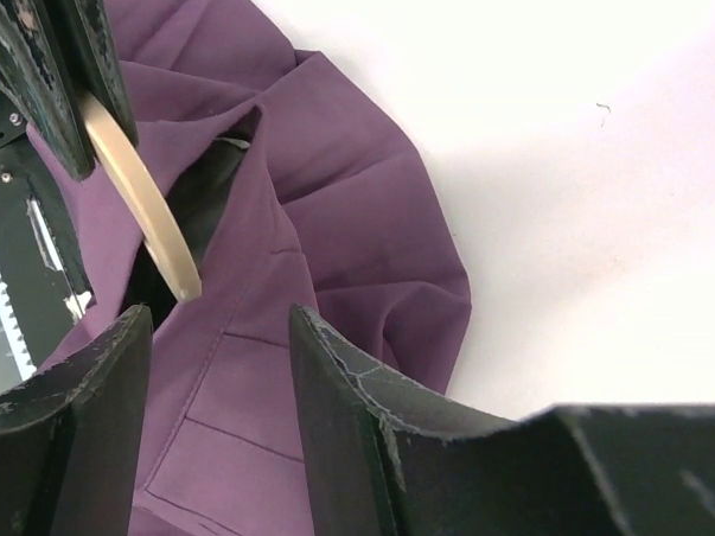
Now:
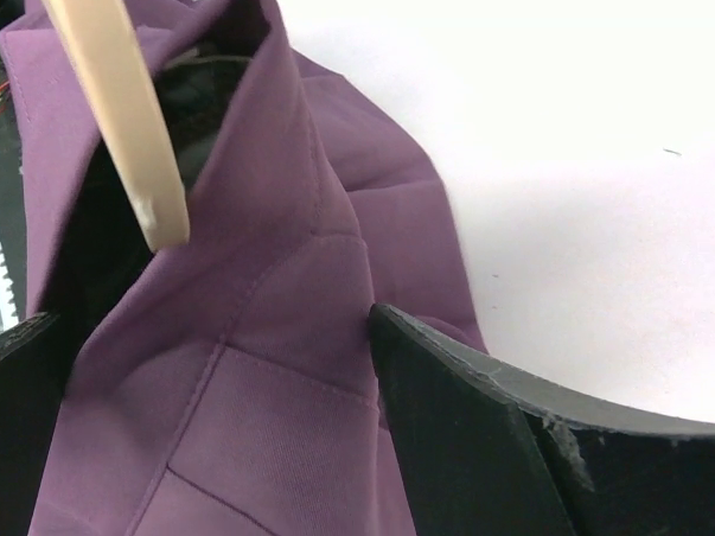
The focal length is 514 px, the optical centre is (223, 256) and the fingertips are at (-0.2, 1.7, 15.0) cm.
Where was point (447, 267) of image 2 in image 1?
[424, 224]
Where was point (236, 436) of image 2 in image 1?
[230, 389]
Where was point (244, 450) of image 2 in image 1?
[236, 396]
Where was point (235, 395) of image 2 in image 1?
[229, 363]
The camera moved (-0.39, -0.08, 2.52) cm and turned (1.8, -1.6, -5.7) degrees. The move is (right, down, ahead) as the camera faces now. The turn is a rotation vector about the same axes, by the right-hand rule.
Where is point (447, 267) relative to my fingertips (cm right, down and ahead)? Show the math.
Same point in image 1: (424, 224)
Lens distortion: small
With the camera's turn undone = (424, 224) rotated by (-1.8, 1.6, 5.7) degrees = (442, 261)
Disparity in y = 261 − 267 = -6 px, too small to triangulate
Estimated depth ≈ 32.3 cm
Right of the camera = (x − centre x) × depth ÷ focal length = (447 − 223) × 32.3 ÷ 514 = 14.1 cm
Down from the camera = (y − centre y) × depth ÷ focal length = (267 − 256) × 32.3 ÷ 514 = 0.7 cm
Offset = (right, down, depth) − fingertips = (14.1, 0.7, 32.3) − (-0.2, 1.7, 15.0) = (14.3, -1.0, 17.3) cm
Between the fingers? no
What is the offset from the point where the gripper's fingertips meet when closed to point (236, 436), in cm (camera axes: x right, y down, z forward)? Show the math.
Same point in image 1: (230, 389)
Lens distortion: small
With the camera's turn undone = (230, 389) rotated by (-1.8, 1.6, 5.7) degrees = (230, 407)
Disparity in y = 407 − 436 = -29 px
Pixels from centre = 407 − 256 = 151 px
Depth = (focal length × move down − pixels from centre × move ahead) ÷ disparity = (514 × (-0.08) − 151 × 2.52) ÷ (-29) = (-41.12 − 380.52) ÷ (-29) = -421.64 ÷ (-29) = 14.5 cm
Right of the camera = (x − centre x) × depth ÷ focal length = (236 − 223) × 14.5 ÷ 514 = 0.4 cm
Down from the camera = (y − centre y) × depth ÷ focal length = (436 − 256) × 14.5 ÷ 514 = 5.1 cm
Offset = (right, down, depth) − fingertips = (0.4, 5.1, 14.5) − (-0.2, 1.7, 15.0) = (0.6, 3.4, -0.5) cm
Between the fingers? no
